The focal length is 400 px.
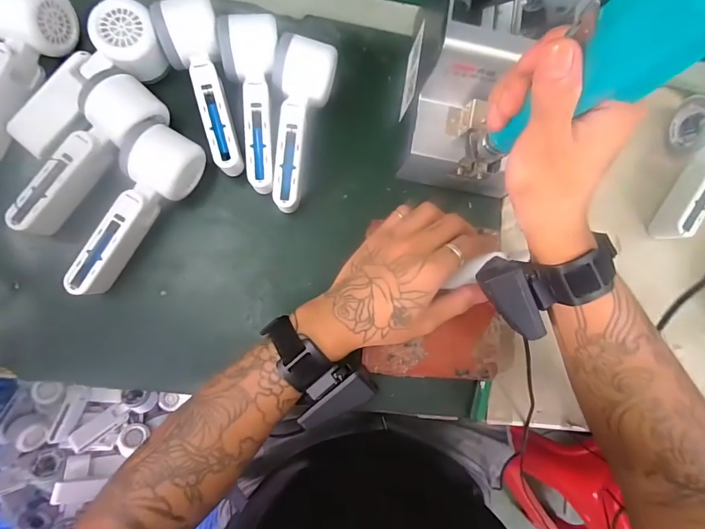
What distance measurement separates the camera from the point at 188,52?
1.237 feet

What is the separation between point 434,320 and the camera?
34.4cm

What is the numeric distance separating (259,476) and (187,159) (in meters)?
0.392

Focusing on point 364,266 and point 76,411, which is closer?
point 364,266

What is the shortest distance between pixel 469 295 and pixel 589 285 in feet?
0.309

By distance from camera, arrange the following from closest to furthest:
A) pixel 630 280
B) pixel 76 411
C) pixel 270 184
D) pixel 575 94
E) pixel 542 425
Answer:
pixel 575 94
pixel 270 184
pixel 542 425
pixel 630 280
pixel 76 411

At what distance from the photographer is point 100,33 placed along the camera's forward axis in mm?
357

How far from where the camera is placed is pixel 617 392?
0.989ft

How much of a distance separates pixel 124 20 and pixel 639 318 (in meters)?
0.490

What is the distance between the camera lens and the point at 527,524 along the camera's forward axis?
1.088m

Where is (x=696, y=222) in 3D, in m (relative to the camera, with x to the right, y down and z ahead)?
(0.359, -0.043, 0.415)

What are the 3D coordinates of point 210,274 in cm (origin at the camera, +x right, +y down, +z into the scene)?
(-14.0, 1.0, 39.9)

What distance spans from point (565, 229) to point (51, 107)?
17.13 inches

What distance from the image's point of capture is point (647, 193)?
1.496 ft

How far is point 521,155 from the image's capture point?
247mm

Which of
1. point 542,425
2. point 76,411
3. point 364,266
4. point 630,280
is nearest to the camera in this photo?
point 364,266

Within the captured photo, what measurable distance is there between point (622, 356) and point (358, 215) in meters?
0.263

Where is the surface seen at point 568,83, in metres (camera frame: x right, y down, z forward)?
(0.111, -0.093, 0.204)

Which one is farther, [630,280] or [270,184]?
[630,280]

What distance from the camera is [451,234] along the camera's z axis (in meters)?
0.338

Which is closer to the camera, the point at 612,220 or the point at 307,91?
the point at 307,91

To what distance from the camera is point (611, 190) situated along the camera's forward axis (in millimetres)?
472

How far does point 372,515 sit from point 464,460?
21.2 cm
